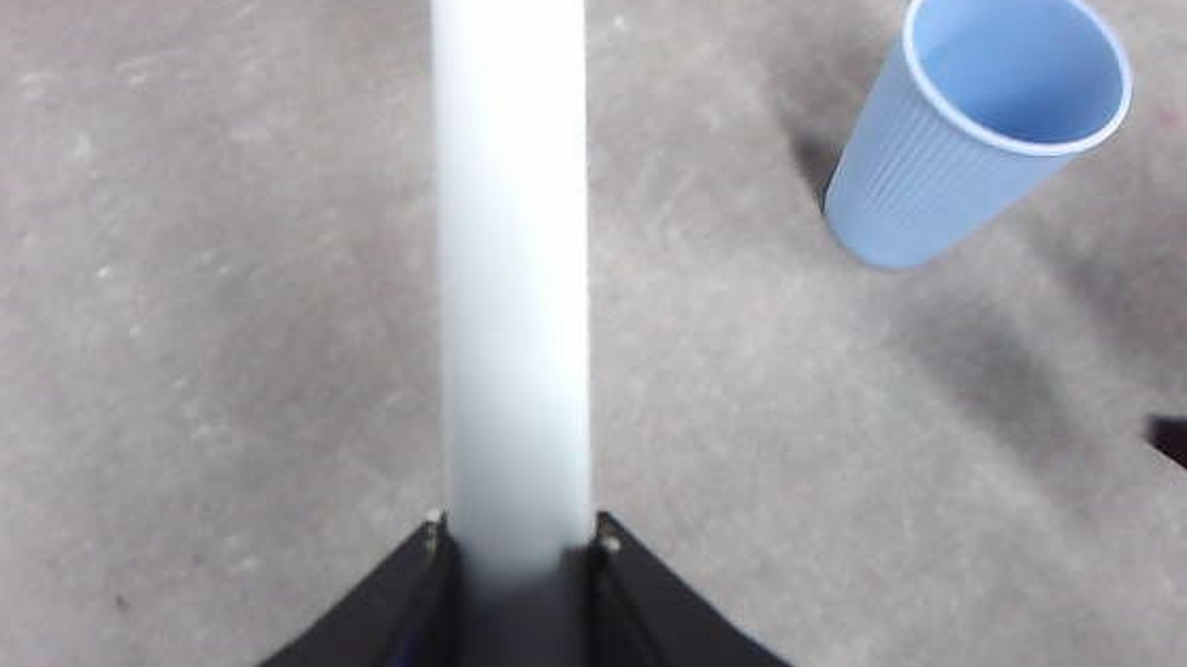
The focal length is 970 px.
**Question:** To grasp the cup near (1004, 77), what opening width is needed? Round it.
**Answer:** I'd say 8 cm.

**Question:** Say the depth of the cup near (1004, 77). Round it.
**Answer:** That's 39 cm.

